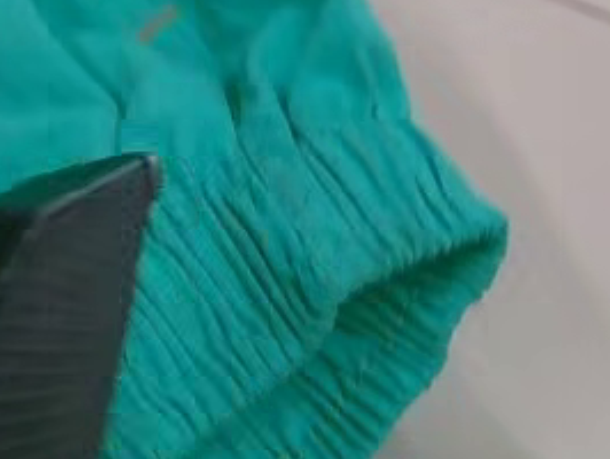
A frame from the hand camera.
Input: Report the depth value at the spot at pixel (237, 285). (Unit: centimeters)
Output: 11.8
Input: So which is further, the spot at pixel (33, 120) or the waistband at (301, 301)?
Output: spot at pixel (33, 120)
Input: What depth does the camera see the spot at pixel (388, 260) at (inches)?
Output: 4.7
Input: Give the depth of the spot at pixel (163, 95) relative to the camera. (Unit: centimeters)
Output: 15.0
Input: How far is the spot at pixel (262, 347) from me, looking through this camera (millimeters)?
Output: 115
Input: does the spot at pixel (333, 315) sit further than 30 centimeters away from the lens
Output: nope
